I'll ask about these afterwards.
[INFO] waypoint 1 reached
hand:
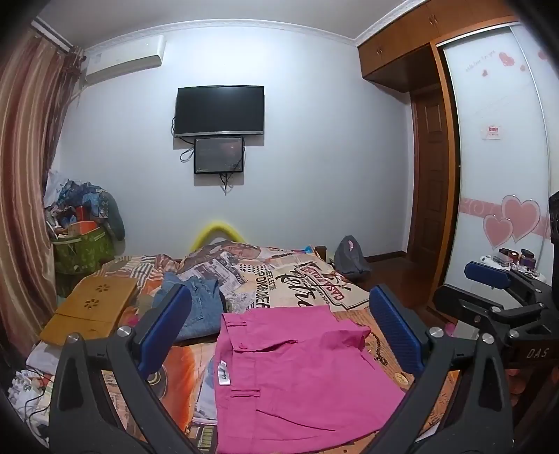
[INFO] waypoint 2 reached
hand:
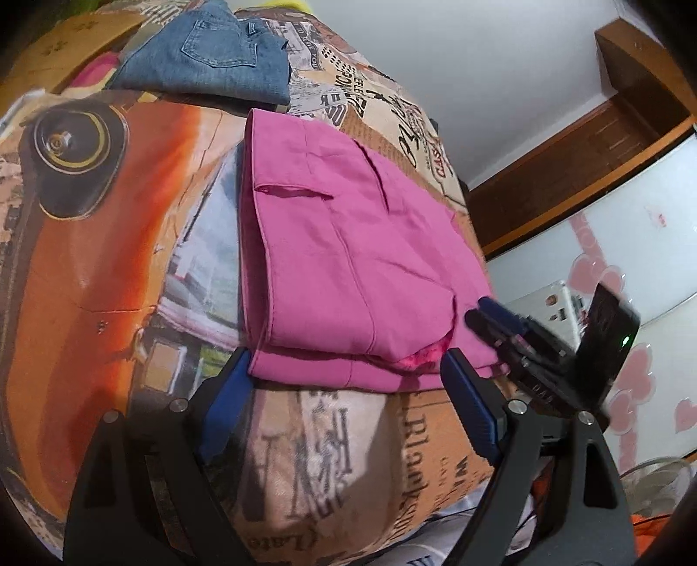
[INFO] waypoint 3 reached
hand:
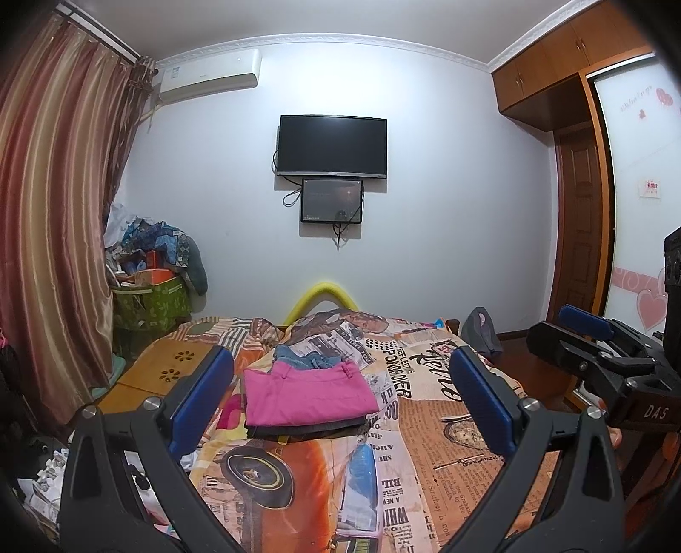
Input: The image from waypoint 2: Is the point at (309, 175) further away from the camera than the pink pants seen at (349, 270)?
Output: yep
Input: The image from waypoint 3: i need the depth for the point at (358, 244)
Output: approx. 176cm
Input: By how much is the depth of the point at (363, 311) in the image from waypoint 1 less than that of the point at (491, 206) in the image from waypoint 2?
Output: 146cm
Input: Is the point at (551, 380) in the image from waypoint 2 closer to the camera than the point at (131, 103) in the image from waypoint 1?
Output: yep
